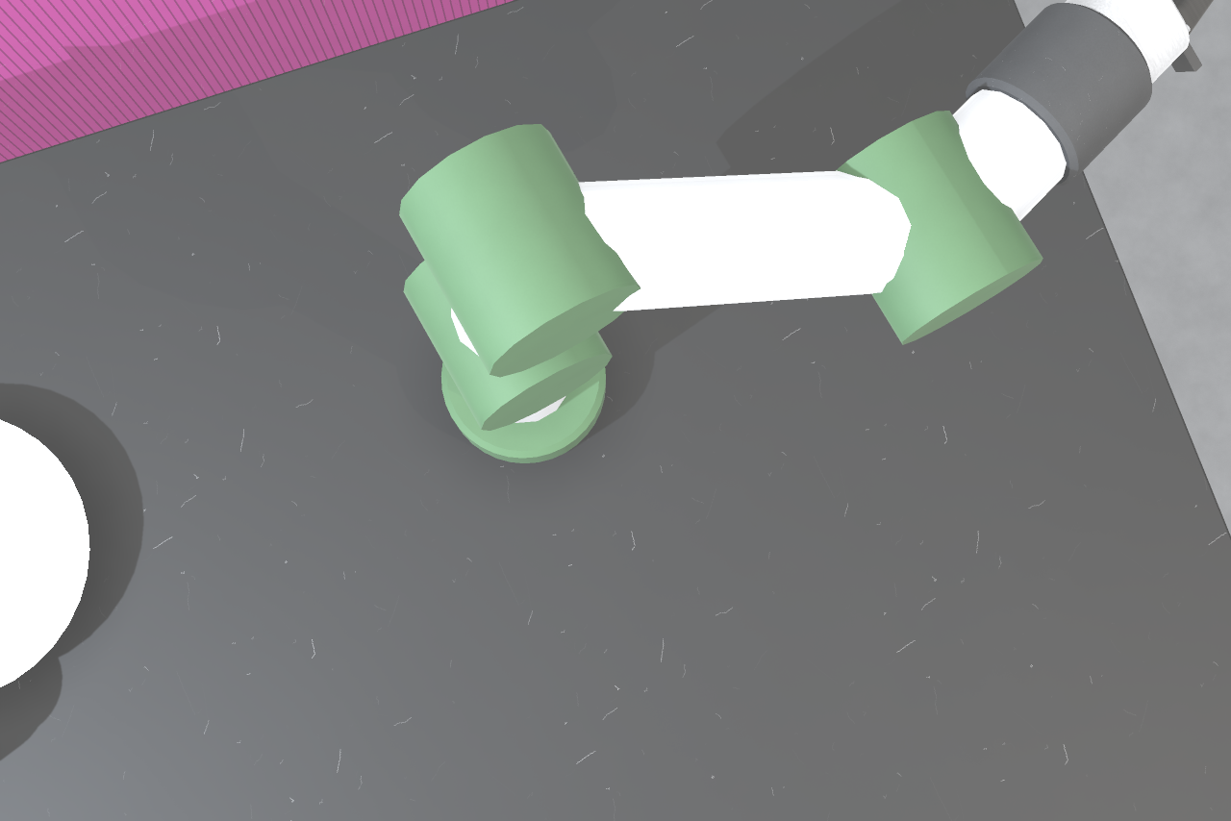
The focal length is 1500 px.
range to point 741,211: 70.3 cm
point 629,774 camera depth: 96.3 cm
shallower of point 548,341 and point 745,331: point 548,341
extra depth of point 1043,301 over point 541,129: 32.1 cm
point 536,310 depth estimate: 65.9 cm
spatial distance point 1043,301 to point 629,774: 41.9 cm
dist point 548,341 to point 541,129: 9.8 cm
